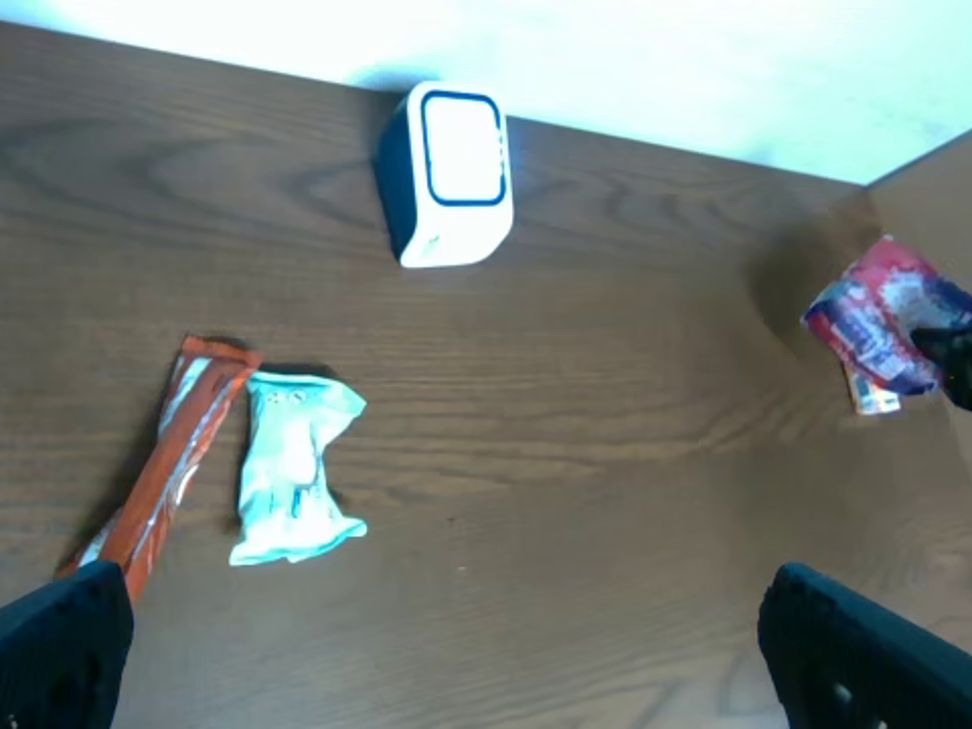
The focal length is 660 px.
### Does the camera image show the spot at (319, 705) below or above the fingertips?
below

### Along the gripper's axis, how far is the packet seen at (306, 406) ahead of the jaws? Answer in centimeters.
29.4

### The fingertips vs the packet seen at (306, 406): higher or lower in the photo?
lower

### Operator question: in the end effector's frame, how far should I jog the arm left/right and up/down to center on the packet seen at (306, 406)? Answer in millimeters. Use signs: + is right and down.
-88, 135

